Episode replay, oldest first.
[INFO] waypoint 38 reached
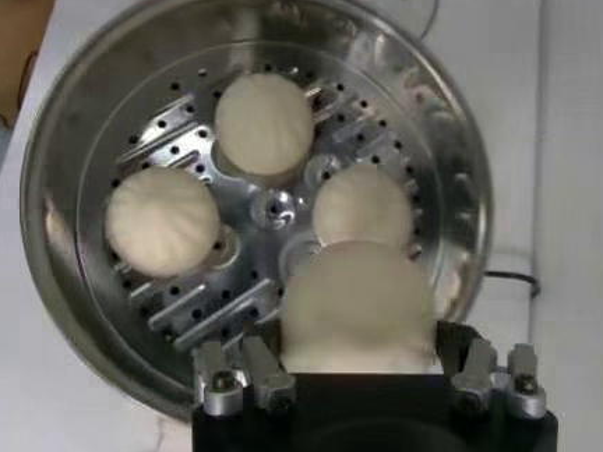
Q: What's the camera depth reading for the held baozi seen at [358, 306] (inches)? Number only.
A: 8.6
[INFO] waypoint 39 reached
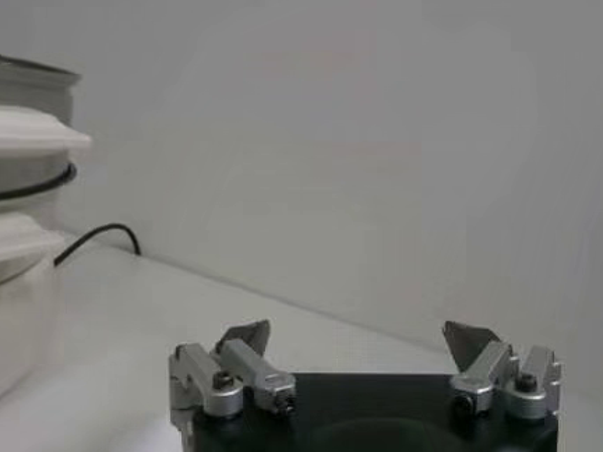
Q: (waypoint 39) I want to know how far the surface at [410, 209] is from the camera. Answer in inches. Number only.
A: 19.4
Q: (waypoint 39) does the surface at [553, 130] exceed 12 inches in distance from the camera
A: yep
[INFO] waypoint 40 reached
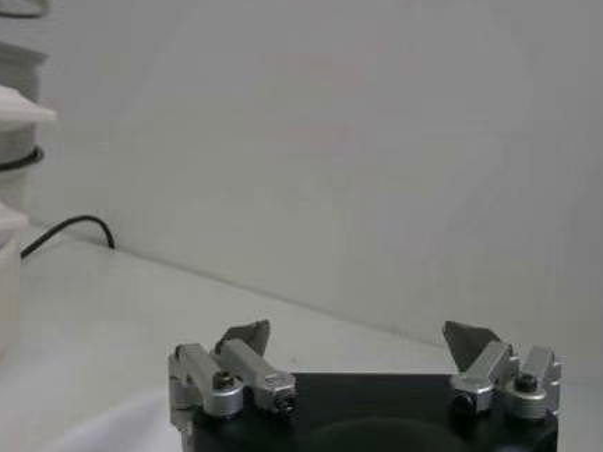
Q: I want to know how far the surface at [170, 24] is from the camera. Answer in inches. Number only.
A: 21.5
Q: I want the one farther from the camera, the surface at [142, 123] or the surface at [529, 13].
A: surface at [142, 123]
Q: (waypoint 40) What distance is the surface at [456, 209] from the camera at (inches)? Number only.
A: 18.7
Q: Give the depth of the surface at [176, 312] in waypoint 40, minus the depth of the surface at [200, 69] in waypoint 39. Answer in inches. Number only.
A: -3.2
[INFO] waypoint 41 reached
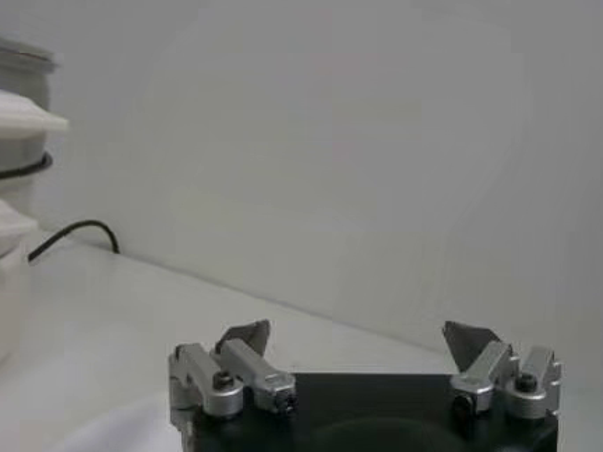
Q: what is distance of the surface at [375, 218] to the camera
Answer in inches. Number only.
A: 20.1
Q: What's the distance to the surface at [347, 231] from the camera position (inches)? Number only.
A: 20.6
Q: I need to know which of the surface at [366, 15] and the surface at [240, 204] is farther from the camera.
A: surface at [240, 204]
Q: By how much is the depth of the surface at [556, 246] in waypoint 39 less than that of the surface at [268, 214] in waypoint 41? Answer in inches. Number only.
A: 4.2
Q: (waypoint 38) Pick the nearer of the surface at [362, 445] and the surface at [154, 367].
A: surface at [362, 445]
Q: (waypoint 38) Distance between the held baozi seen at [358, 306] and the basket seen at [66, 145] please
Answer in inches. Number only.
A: 8.8
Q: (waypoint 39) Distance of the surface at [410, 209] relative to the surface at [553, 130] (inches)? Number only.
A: 6.4
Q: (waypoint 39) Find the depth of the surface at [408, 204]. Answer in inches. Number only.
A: 19.4
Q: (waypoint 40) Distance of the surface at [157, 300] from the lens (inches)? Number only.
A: 19.5
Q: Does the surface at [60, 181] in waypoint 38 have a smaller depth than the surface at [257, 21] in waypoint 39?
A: yep
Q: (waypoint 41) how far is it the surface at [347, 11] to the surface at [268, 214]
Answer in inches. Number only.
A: 9.5
